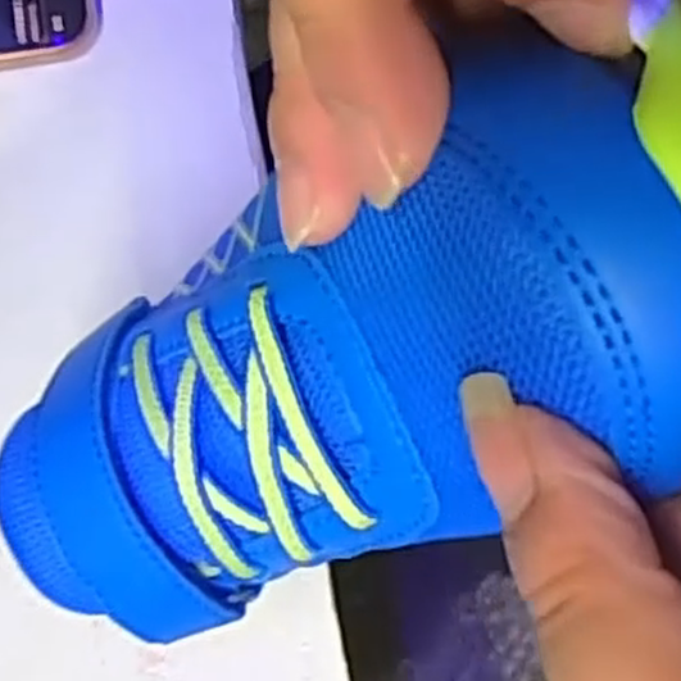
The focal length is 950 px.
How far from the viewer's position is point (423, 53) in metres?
0.121

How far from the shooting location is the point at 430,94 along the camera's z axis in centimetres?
12.2

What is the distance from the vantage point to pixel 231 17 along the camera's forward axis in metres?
0.316

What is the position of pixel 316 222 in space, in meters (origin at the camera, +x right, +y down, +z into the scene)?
(-0.004, -0.018, 0.142)

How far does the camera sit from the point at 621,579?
0.115 m

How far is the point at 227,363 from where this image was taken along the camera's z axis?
6.72 inches

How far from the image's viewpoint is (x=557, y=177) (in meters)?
0.116

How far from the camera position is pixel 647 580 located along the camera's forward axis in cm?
11.5

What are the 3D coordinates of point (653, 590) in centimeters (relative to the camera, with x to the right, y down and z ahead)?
(3.4, 2.6, 11.5)

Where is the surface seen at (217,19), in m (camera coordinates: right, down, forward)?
(-0.043, -0.112, 0.316)

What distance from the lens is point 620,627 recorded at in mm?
112

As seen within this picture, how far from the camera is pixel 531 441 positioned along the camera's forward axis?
0.410ft
